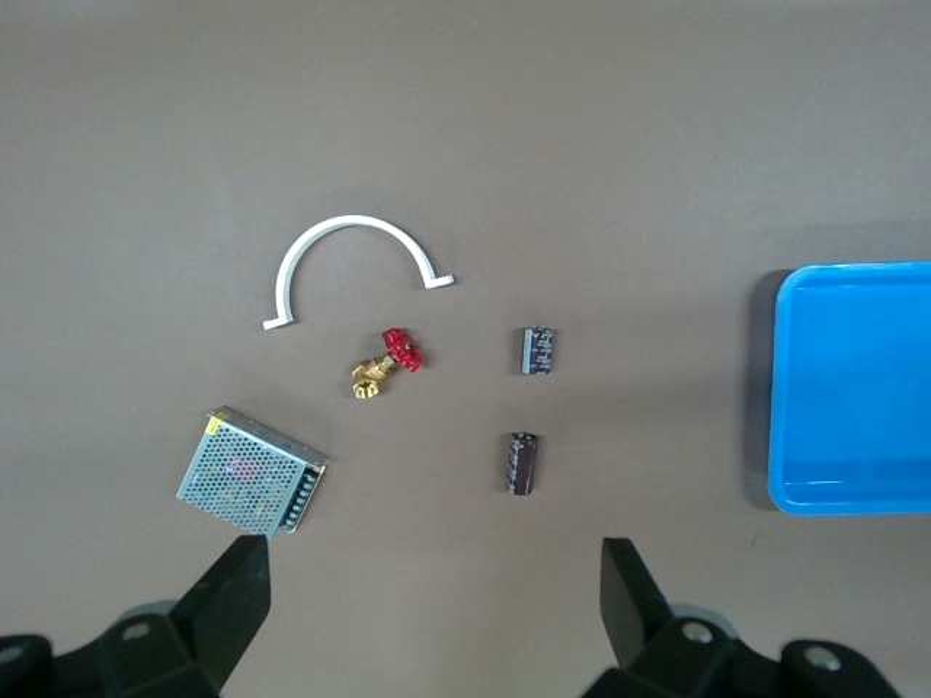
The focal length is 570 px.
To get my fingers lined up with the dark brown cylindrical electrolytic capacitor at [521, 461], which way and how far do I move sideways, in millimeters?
right 63 mm
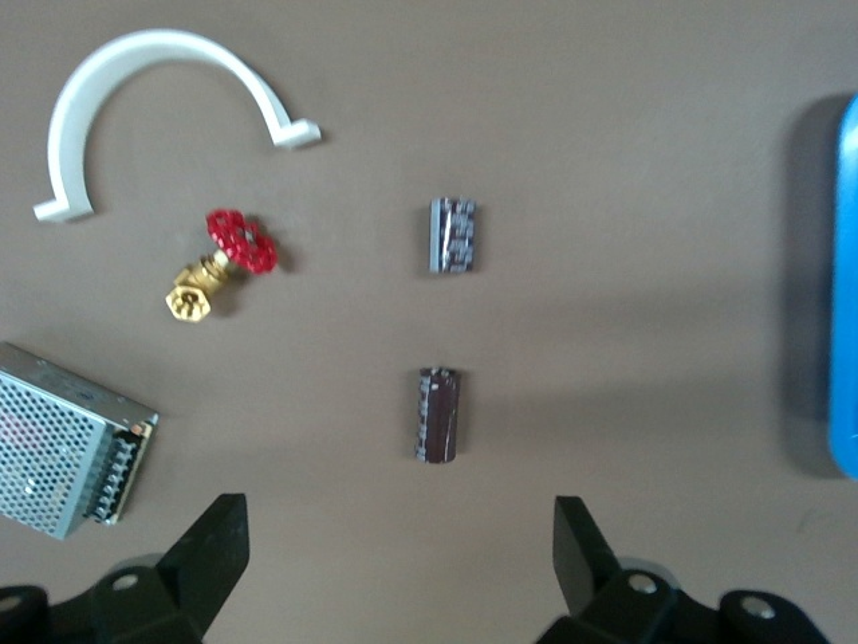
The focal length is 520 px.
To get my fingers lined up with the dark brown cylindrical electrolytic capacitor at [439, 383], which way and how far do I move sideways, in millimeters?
right 14 mm
